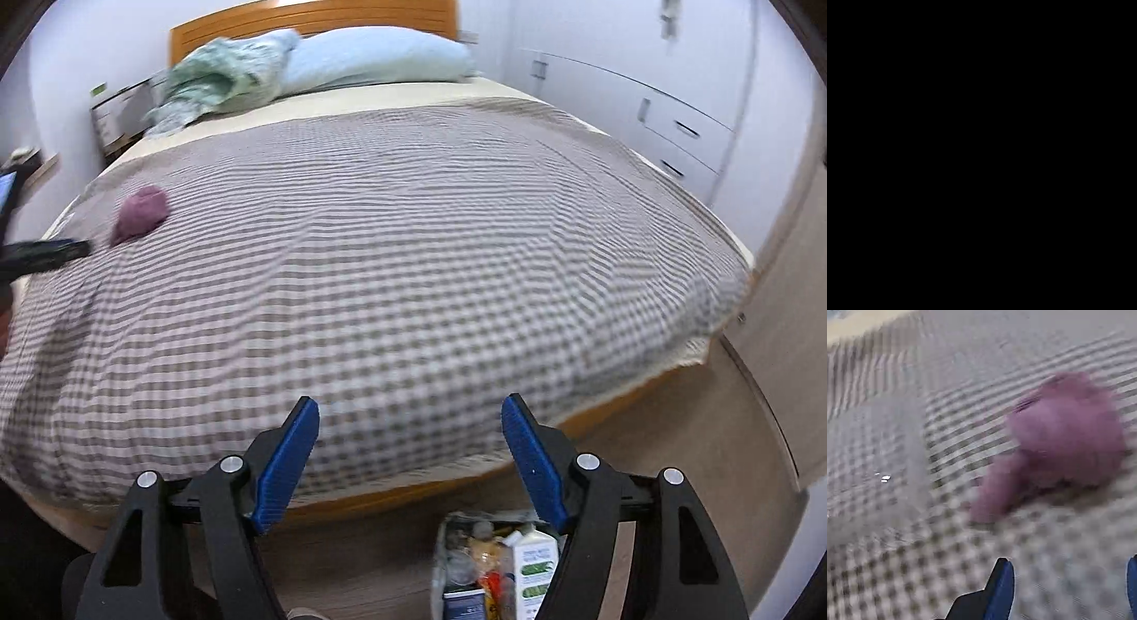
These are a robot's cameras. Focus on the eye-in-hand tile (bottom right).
Query: Length of the straight line joining the spot at pixel <964, 491> and the spot at pixel <1112, 608>, in cm? Reply in plain English.
Result: Around 12.0 cm, point to point.
Query: Length of the straight line joining the spot at pixel <1007, 495> and the spot at pixel <1003, 518>, in cm? Reply in plain English.
Result: Around 1.4 cm, point to point.
Query: Length of the straight line joining the spot at pixel <852, 399> and the spot at pixel <902, 553>, in cm? Reply in plain English.
Result: Around 23.5 cm, point to point.
Query: I'm trying to figure out how much farther back the spot at pixel <964, 491> is than the spot at pixel <1112, 608>. Any idea, in cm? Reply in plain English.
Result: It's 8.1 cm farther away.
Query: Tell me if the spot at pixel <852, 399> is beyond 25 cm from the camera. (Y/N)
Result: Y
Query: Tell me the distance from the viewpoint to the spot at pixel <902, 553>. Answer in cm. Reply in plain English.
Result: 20.6 cm from the camera.
Query: What's the z-distance of the spot at pixel <950, 522> from the camera, in cm? Reply in plain English.
Result: Estimated at 20.9 cm.
Query: From where this photo was taken, how far away is the spot at pixel <1003, 518>, in cm? Reply in plain English.
Result: Around 19.7 cm.
